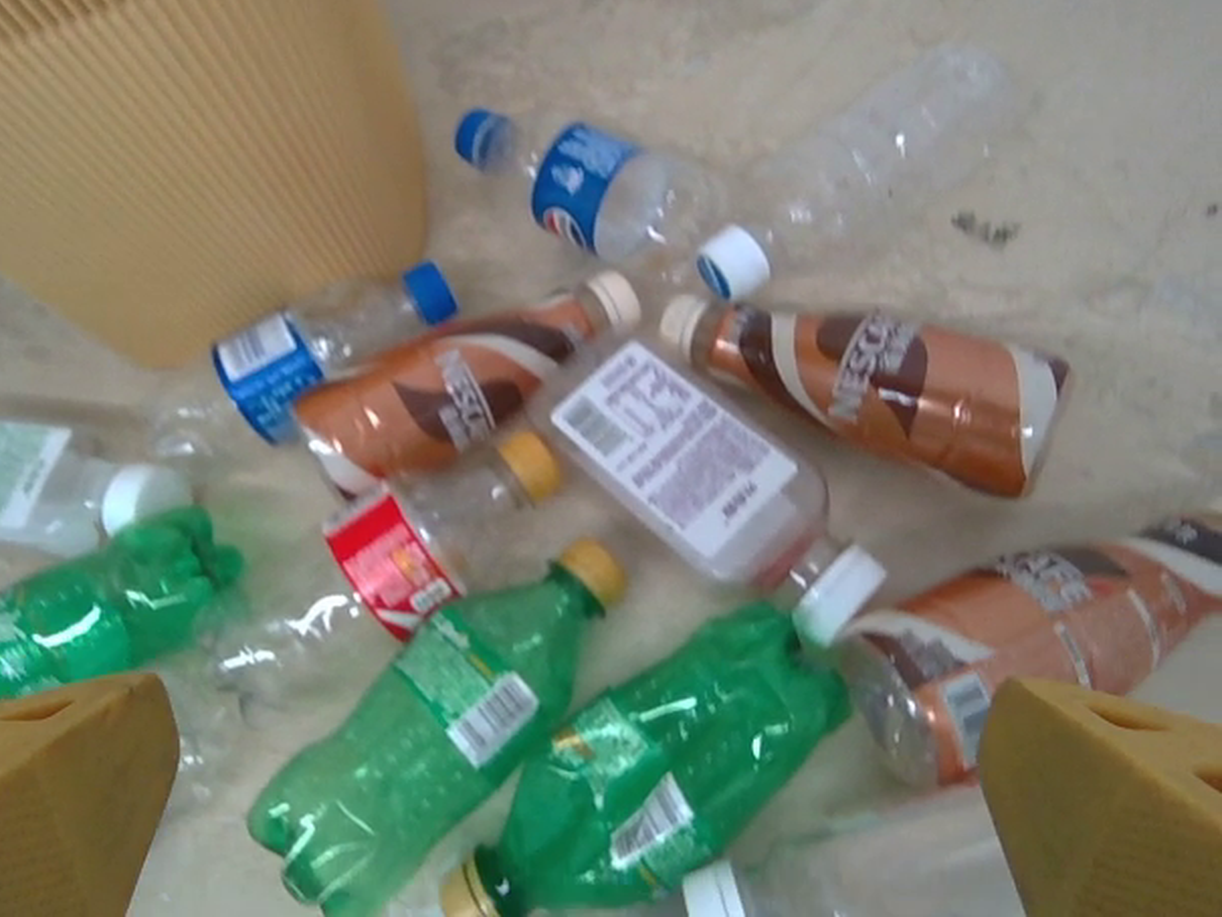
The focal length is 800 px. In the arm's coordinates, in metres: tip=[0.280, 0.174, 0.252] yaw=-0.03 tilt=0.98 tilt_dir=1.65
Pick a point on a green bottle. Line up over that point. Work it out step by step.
Green bottle: pixel (475, 695)
Spot straight below the gripper: (681, 812)
Error right in the image: about -0.068 m
Error up in the image: about 0.037 m
Image right, in the arm's axes = (cos(yaw), sin(yaw)) = (cos(-0.03), sin(-0.03)) = (1.000, -0.030)
Image up, in the arm's axes = (-sin(yaw), cos(yaw)) = (0.030, 1.000)
Move = error right * image right + error up * image up = -0.068 * (1.000, -0.030) + 0.037 * (0.030, 1.000) = (-0.067, 0.039) m
Target = tip + move = (0.280, 0.174) + (-0.067, 0.039) = (0.213, 0.213) m
Length of the move = sqrt((-0.067)^2 + 0.039^2) = 0.078 m
Already lined up (within 0.02 m)? 0.078 >= 0.02, so no
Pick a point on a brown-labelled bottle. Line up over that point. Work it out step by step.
Brown-labelled bottle: pixel (946, 400)
Spot straight below the gripper: (681, 812)
Error right in the image: about 0.107 m
Error up in the image: about 0.135 m
Image right, in the arm's axes = (cos(yaw), sin(yaw)) = (cos(-0.03), sin(-0.03)) = (1.000, -0.030)
Image up, in the arm's axes = (-sin(yaw), cos(yaw)) = (0.030, 1.000)
Move = error right * image right + error up * image up = 0.107 * (1.000, -0.030) + 0.135 * (0.030, 1.000) = (0.111, 0.132) m
Target = tip + move = (0.280, 0.174) + (0.111, 0.132) = (0.391, 0.306) m
Length of the move = sqrt(0.111^2 + 0.132^2) = 0.172 m
Already lined up (within 0.02 m)? 0.172 >= 0.02, so no
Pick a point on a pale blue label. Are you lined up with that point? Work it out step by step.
Pale blue label: pixel (586, 158)
Spot straight below the gripper: (681, 812)
Error right in the image: about -0.025 m
Error up in the image: about 0.280 m
Image right, in the arm's axes = (cos(yaw), sin(yaw)) = (cos(-0.03), sin(-0.03)) = (1.000, -0.030)
Image up, in the arm's axes = (-sin(yaw), cos(yaw)) = (0.030, 1.000)
Move = error right * image right + error up * image up = -0.025 * (1.000, -0.030) + 0.280 * (0.030, 1.000) = (-0.017, 0.281) m
Target = tip + move = (0.280, 0.174) + (-0.017, 0.281) = (0.263, 0.455) m
Length of the move = sqrt((-0.017)^2 + 0.281^2) = 0.282 m
Lined up (within 0.02 m)? 0.282 >= 0.02, so no
